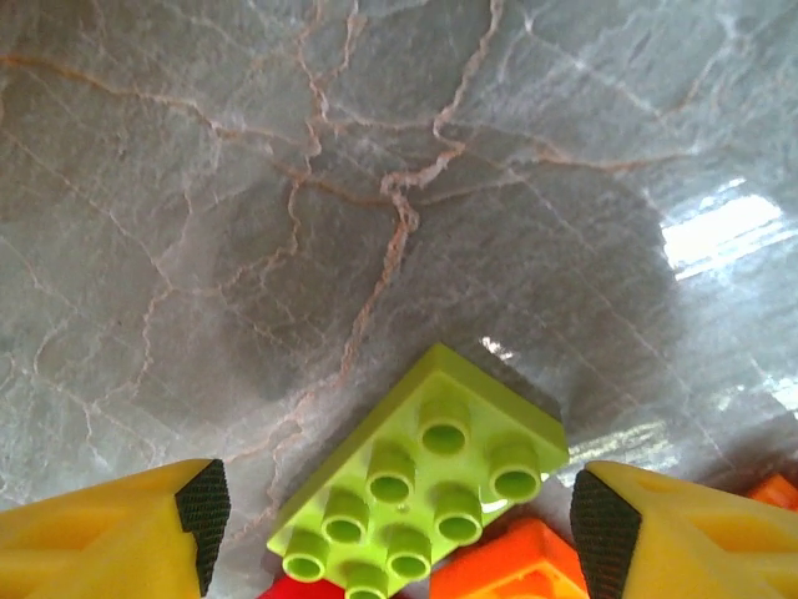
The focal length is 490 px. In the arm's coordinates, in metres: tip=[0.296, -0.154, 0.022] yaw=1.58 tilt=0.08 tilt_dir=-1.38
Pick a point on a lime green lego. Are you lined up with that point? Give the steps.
Lime green lego: at (418, 499)
Spot straight below the gripper: (399, 482)
Offset right in the picture ≈ 0.004 m
Offset up in the picture ≈ -0.006 m
Picture right, in the arm's axes = (cos(yaw), sin(yaw)) = (cos(1.58), sin(1.58)) = (-0.009, 1.000)
Picture up, in the arm's axes = (-sin(yaw), cos(yaw)) = (-1.000, -0.009)
Move = offset right × picture right + offset up × picture up = 0.004 × (-0.009, 1.000) + (-0.006) × (-1.000, -0.009) = (0.006, 0.004) m
New position = tip + move = (0.296, -0.154) + (0.006, 0.004) = (0.302, -0.150) m
Distance to move = √(0.006² + 0.004²) = 0.007 m
Lined up (within 0.02 m)? 0.007 < 0.02, so yes
